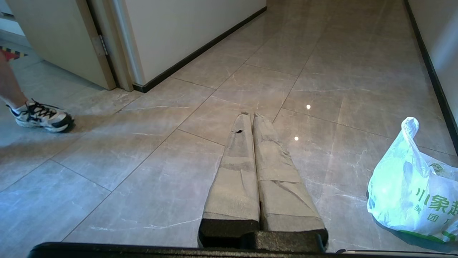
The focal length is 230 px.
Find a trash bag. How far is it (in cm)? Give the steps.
Location: (412, 190)
Opposite edges: (412, 117), (412, 234)
Apparent size = 234 - 117 = 117 px
Actual size ~ 36.4 cm
Distance = focal length * actual size / apparent size = 230 * 36.4 / 117 = 71.6 cm
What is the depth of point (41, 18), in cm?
135.4
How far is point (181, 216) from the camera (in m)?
0.805
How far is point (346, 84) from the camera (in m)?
1.525
